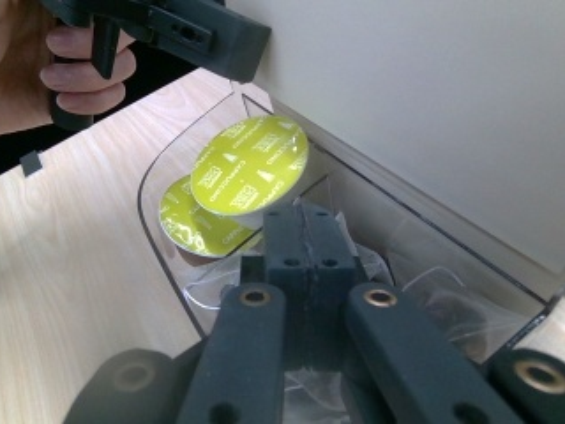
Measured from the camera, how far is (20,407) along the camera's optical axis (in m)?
0.228

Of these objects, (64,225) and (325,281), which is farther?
(64,225)

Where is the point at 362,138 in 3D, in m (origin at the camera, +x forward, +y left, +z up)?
(0.130, -0.027, 0.024)

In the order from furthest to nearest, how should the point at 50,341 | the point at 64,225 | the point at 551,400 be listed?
the point at 64,225 > the point at 50,341 > the point at 551,400

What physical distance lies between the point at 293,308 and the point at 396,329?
2.4 cm

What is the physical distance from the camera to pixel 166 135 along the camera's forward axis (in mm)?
403

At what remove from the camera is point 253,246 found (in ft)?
0.554

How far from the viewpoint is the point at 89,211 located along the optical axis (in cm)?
34.4

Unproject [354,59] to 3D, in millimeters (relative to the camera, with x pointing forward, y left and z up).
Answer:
(116, -21, 46)

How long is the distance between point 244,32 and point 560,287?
0.123m

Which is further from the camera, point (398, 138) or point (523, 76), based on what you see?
point (398, 138)

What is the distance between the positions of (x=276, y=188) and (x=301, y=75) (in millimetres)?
43

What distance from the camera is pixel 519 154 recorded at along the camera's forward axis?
0.282 ft

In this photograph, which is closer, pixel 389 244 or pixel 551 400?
pixel 551 400

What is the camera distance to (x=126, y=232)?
1.033 ft

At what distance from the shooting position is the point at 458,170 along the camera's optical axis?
10.2 centimetres

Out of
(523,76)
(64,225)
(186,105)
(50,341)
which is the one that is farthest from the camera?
(186,105)

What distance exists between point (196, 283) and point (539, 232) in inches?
4.32

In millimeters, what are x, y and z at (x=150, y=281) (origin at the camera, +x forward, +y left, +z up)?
(275, 96, -51)

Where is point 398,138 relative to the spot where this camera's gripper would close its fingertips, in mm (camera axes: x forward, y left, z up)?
(3, -31, 28)

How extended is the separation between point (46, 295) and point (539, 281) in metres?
0.312

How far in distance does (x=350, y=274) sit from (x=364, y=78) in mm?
65

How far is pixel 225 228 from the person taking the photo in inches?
6.80

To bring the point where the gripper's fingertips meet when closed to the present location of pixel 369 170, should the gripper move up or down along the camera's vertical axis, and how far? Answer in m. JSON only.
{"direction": "up", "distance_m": 0.021}

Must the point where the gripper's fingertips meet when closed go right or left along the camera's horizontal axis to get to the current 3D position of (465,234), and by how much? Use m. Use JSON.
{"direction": "right", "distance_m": 0.049}

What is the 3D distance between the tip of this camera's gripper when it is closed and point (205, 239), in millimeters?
68

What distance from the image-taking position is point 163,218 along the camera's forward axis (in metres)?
0.176
